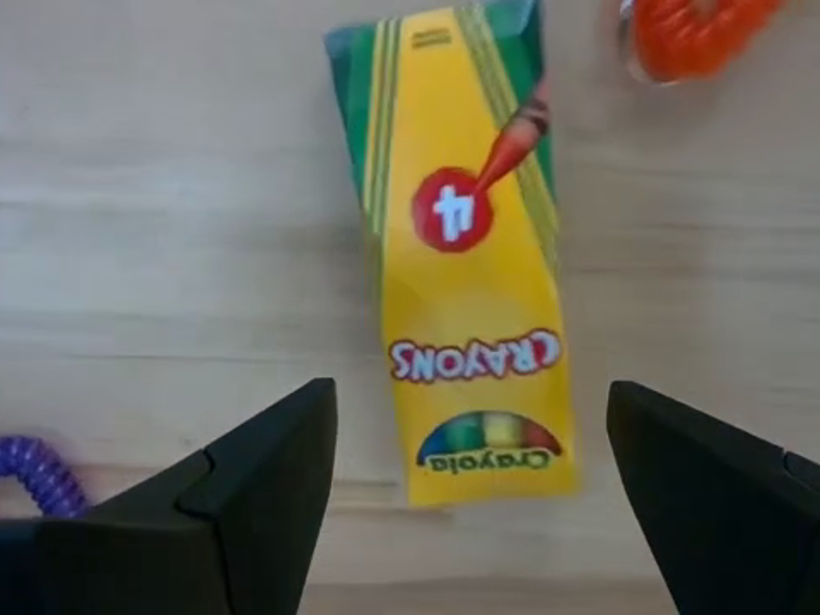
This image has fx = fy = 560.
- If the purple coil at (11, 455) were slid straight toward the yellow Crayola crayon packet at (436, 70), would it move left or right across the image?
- right
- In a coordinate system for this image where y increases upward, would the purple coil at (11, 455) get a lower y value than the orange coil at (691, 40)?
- yes
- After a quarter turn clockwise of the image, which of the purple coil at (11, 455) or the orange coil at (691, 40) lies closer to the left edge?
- the purple coil
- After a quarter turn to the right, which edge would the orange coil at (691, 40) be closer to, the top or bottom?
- bottom
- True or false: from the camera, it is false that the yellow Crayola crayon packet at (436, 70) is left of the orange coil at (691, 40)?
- false
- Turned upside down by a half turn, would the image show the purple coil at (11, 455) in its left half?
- no
